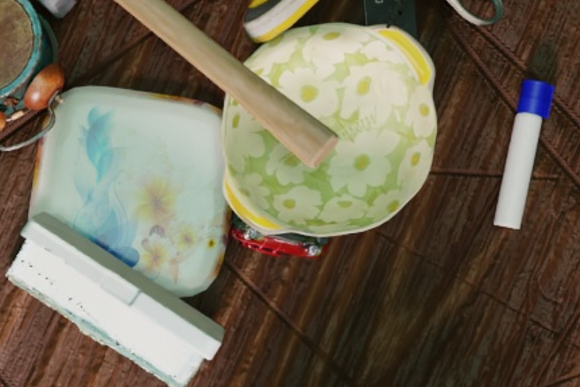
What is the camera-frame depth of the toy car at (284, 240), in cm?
112.1
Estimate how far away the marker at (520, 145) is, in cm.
112.1
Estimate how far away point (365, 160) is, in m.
1.083
